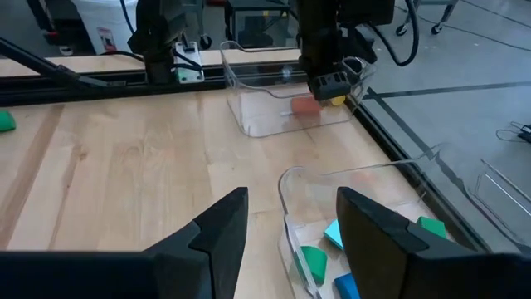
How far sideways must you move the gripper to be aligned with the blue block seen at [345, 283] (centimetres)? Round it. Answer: right 7
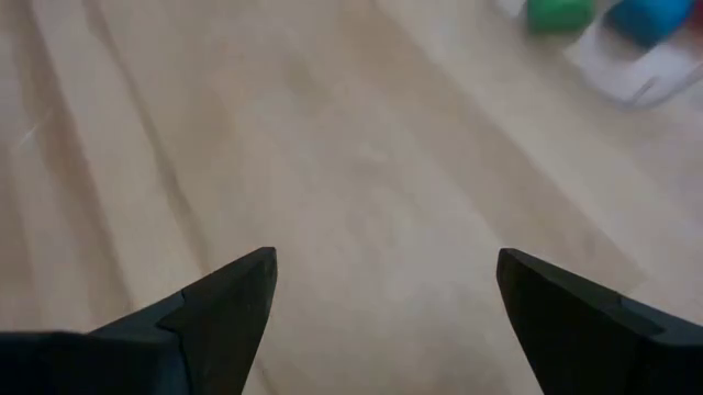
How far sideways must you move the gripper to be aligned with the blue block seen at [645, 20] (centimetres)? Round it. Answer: right 17
